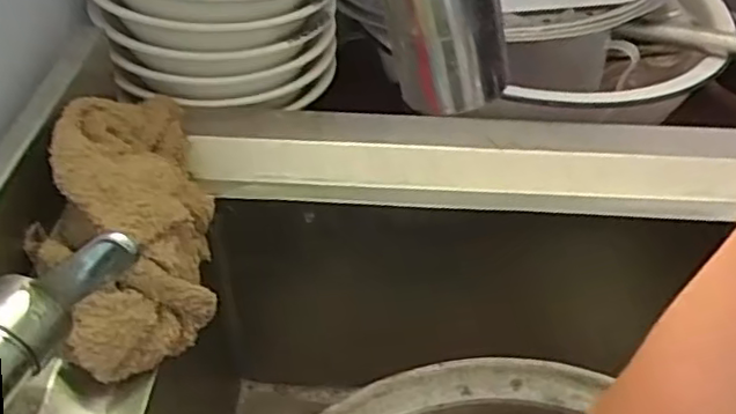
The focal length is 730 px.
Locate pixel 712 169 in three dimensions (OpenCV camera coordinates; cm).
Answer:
(24.6, -2.7, 52.0)

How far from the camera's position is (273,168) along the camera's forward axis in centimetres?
52.4

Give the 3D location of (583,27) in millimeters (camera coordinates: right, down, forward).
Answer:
(173, -144, 583)

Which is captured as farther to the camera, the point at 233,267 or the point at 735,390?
the point at 233,267

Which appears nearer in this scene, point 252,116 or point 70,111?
point 70,111

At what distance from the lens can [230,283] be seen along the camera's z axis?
0.56 metres

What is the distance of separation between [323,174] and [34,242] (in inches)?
7.66

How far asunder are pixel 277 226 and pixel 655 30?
370mm

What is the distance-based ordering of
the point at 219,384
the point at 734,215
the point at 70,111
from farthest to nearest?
the point at 219,384 → the point at 734,215 → the point at 70,111

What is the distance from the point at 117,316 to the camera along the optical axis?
0.38 m

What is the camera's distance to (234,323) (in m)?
0.59

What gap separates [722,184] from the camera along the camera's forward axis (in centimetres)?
51.3

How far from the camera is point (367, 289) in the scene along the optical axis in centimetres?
56.7

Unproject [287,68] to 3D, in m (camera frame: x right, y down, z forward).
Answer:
(-0.062, -0.107, 0.564)

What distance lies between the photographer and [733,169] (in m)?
0.52

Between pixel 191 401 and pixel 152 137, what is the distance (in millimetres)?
261

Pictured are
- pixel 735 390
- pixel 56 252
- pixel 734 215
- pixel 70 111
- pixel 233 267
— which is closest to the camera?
pixel 735 390

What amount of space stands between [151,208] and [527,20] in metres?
0.34

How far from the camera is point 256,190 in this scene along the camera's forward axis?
512mm

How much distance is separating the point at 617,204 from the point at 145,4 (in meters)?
0.37

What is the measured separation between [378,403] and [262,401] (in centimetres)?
19.2

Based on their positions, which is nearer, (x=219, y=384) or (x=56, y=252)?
(x=56, y=252)

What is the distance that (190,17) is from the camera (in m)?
0.52
